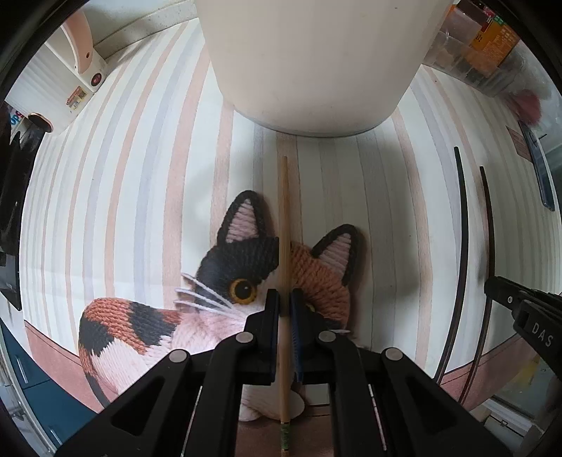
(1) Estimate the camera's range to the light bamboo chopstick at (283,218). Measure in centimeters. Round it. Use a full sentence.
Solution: The light bamboo chopstick at (283,218) appears at a camera distance of 14 cm.
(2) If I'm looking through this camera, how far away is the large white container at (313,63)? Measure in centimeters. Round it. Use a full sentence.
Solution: The large white container at (313,63) sits 8 cm from the camera.
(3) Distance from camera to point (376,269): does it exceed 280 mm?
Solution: no
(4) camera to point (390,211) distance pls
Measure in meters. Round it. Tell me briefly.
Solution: Point (390,211) sits 0.13 m from the camera.
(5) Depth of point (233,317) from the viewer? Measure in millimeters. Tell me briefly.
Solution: From the lens, point (233,317) is about 128 mm away.
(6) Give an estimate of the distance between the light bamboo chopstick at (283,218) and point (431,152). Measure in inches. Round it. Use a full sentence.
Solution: The actual distance between the light bamboo chopstick at (283,218) and point (431,152) is close to 5 in.
